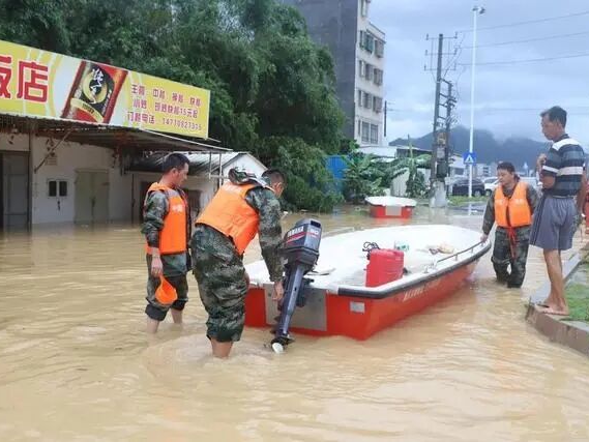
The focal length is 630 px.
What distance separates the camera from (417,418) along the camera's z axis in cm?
394

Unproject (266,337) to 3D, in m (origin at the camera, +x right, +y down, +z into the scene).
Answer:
(-0.25, 1.05, 5.70)

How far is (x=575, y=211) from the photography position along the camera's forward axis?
19.5ft

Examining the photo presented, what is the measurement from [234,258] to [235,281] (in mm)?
170

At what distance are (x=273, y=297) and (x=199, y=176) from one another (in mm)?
13279

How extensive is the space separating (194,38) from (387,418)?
20.4 m

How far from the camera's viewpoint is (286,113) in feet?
86.8

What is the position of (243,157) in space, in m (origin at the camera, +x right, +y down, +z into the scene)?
(-1.56, -1.94, 19.46)

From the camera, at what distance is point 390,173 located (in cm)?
3227

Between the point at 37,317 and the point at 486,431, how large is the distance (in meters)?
4.65

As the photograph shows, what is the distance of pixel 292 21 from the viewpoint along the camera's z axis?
2639 cm

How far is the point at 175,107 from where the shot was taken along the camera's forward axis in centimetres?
1639

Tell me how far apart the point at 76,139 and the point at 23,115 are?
15.4 ft

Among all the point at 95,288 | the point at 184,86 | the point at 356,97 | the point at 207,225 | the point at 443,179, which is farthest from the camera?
the point at 356,97

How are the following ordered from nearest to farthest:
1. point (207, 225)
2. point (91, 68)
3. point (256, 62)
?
point (207, 225) < point (91, 68) < point (256, 62)

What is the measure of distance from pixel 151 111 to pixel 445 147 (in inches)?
749

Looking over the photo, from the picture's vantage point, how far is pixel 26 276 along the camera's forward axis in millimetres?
8966

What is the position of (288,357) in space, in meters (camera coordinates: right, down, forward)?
(-0.05, 1.10, 5.11)

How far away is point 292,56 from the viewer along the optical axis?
80.4 ft

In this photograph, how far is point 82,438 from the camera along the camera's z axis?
352 centimetres

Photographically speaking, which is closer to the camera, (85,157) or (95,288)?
(95,288)

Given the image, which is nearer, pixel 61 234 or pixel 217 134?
pixel 61 234

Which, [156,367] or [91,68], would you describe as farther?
[91,68]
